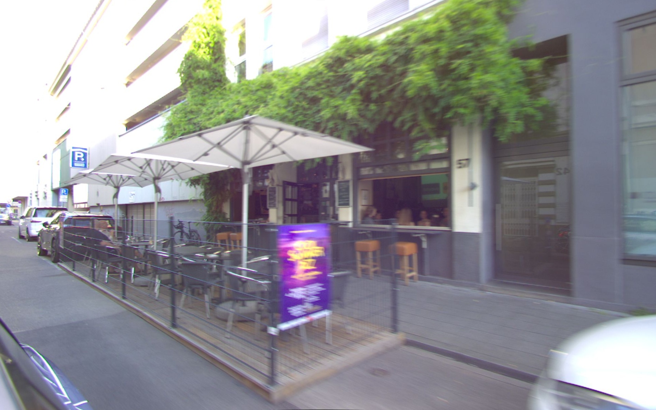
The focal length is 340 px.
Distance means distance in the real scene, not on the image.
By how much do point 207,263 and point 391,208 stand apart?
6806mm

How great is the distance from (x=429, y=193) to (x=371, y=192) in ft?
28.5

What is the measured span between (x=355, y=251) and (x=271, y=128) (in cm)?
381

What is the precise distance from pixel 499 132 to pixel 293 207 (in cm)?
604

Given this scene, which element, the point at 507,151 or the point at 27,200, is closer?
the point at 507,151

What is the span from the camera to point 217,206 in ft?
38.6

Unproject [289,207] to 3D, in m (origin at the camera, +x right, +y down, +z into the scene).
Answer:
(-0.93, 0.10, 9.67)

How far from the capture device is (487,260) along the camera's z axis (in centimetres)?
579

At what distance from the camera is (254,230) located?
9591mm

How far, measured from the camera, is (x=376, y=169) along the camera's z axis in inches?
296

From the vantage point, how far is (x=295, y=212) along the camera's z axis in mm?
10080

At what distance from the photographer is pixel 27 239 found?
60.3ft

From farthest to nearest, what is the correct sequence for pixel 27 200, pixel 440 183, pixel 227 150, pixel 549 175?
pixel 27 200
pixel 440 183
pixel 549 175
pixel 227 150

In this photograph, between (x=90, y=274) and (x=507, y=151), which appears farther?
(x=90, y=274)

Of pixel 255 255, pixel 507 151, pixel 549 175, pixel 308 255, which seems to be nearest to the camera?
pixel 549 175

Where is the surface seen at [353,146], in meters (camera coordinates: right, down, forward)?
(0.42, -0.77, 4.73)

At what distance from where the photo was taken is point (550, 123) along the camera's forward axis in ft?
18.3

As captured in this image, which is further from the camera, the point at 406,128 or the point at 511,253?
the point at 406,128

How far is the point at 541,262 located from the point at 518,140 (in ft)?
6.73

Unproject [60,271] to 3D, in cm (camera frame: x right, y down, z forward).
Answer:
(-672, 169, 873)

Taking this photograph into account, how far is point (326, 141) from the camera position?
15.7ft

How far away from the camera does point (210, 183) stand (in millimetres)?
11261

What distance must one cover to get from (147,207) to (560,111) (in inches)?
722
